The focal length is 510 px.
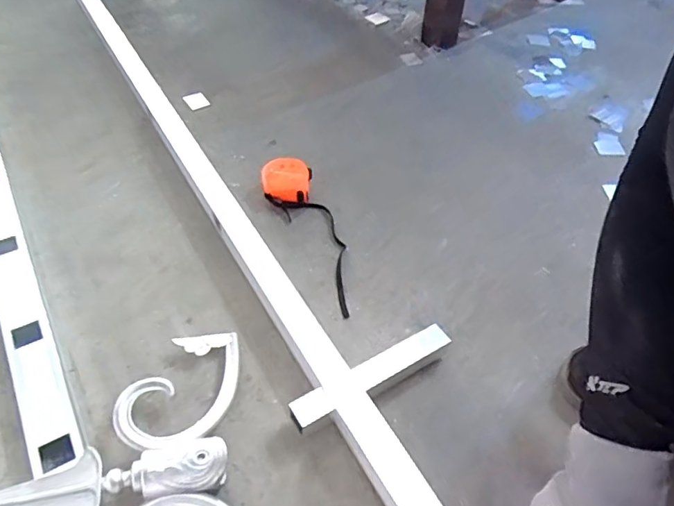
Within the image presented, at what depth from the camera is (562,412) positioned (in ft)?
1.642

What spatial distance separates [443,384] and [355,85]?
0.614 meters

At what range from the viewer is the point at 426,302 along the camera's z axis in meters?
0.589

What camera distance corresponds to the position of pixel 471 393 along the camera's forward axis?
20.32 inches

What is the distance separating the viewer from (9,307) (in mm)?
545

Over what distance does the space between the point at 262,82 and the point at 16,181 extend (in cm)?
40.3

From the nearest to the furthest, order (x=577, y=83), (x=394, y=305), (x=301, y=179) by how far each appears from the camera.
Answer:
(x=394, y=305), (x=301, y=179), (x=577, y=83)

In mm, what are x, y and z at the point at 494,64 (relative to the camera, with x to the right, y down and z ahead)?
(295, -354, 955)

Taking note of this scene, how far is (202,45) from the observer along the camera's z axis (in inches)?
41.20

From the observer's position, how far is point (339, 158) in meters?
0.781

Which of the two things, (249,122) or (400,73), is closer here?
(249,122)

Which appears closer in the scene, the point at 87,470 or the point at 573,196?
the point at 87,470

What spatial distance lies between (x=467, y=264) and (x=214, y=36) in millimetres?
765

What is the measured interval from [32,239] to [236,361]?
0.312 meters

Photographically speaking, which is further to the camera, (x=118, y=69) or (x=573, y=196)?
(x=118, y=69)

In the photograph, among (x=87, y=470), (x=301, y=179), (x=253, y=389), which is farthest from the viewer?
(x=301, y=179)

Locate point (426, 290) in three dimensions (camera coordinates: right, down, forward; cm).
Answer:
(10.6, 4.4, 60.0)

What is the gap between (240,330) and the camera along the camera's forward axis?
1.800 ft

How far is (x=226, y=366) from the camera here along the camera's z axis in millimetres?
509

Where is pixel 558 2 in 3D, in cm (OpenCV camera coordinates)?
(50.9, -57.5, 116.8)

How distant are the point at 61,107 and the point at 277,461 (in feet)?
2.073

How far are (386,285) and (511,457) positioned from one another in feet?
0.732

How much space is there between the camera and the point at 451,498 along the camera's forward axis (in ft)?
1.481
